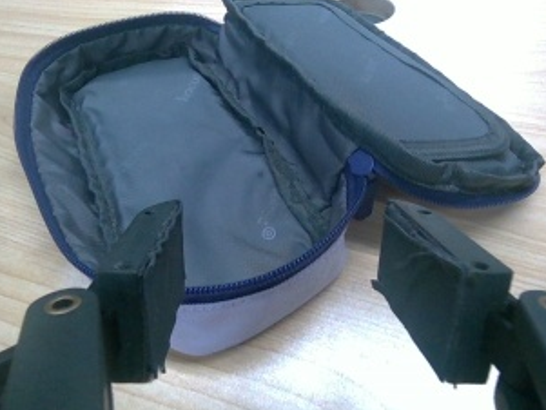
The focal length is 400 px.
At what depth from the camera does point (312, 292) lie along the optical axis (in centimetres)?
16.5

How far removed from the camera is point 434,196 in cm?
16.3

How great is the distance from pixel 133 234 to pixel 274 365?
0.103 meters

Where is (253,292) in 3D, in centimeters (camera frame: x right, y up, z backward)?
(-0.7, -3.1, -13.7)

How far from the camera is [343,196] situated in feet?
0.556

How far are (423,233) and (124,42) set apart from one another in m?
0.248

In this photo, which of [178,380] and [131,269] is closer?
[131,269]

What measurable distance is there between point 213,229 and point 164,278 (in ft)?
0.379

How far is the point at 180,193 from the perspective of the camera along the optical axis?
207 millimetres

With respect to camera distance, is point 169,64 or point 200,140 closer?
point 200,140

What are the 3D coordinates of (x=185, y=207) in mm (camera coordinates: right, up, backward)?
(-45, -1, -202)

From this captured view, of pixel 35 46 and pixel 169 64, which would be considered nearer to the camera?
pixel 169 64

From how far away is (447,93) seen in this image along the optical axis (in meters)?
0.220

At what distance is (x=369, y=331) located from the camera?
0.548 ft

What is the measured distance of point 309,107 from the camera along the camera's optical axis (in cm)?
20.0

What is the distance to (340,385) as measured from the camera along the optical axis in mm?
155

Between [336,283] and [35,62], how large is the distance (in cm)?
21.7

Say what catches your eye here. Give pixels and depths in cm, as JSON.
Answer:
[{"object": "blue zipper", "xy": [265, 285], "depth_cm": 13.6}]
